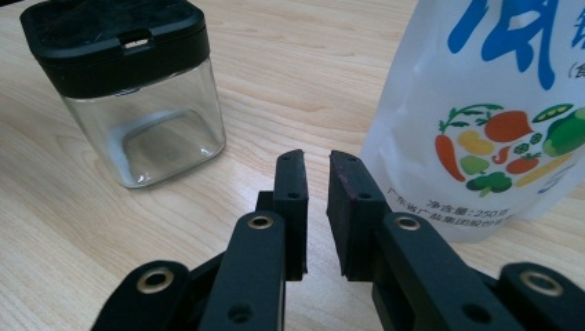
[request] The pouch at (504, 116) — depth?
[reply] approx. 9.8cm
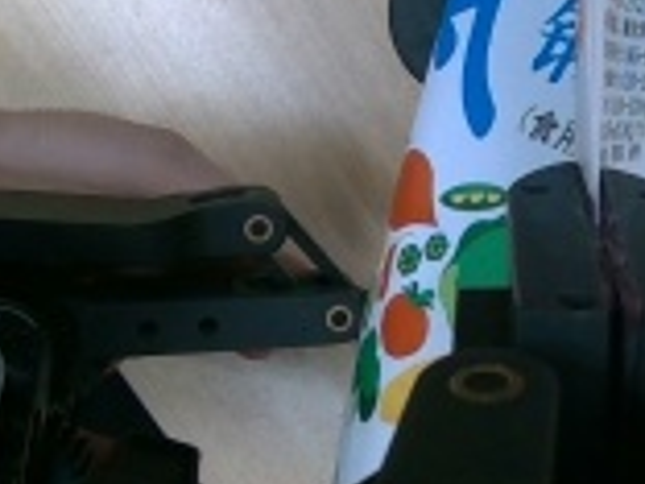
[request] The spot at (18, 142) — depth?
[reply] approx. 18.3cm
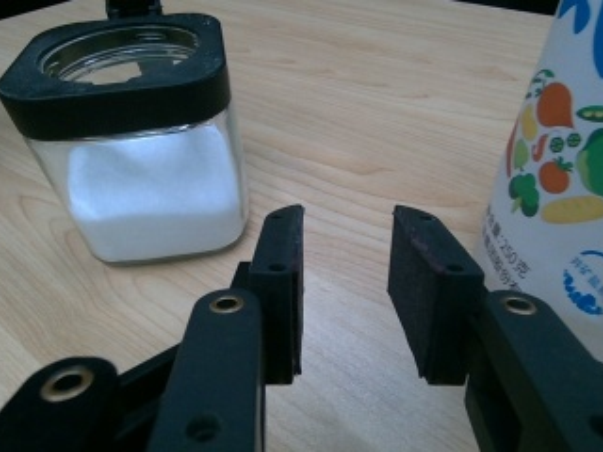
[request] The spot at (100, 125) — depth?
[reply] approx. 13.0cm
